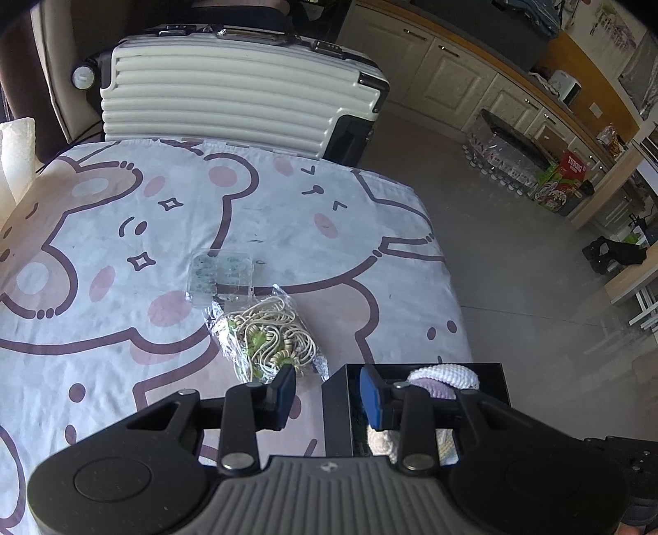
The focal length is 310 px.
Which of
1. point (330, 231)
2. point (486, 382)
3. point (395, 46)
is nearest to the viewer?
point (486, 382)

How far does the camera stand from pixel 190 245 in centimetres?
33.2

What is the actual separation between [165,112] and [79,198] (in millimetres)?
193

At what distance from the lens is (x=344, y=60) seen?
0.385m

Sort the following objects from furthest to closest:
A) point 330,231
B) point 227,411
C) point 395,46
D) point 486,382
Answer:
point 395,46, point 330,231, point 486,382, point 227,411

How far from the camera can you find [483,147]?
1.055 meters

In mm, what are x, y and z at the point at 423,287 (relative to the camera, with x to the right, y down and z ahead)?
(132, -18, 414)

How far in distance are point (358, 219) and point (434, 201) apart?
576 mm

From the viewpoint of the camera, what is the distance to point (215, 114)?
39.8cm

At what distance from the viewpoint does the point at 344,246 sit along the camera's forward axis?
0.405 m

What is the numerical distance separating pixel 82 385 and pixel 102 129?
0.505 m

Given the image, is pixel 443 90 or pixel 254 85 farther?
pixel 443 90

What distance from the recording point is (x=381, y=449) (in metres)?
0.174

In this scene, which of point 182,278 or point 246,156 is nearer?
point 182,278

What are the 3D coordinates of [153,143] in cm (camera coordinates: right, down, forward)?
(-29.4, -26.1, 39.8)

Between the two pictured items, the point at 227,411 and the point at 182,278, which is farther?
the point at 182,278

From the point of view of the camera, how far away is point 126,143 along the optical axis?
38.4 centimetres

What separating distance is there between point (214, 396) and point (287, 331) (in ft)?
0.312

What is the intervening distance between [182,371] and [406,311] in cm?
27.3

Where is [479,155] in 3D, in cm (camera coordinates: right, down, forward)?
(65.0, -62.7, 110.2)

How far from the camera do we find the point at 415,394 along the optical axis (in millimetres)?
90

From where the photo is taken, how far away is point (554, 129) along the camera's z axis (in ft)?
3.503

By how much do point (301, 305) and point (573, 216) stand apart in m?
1.818
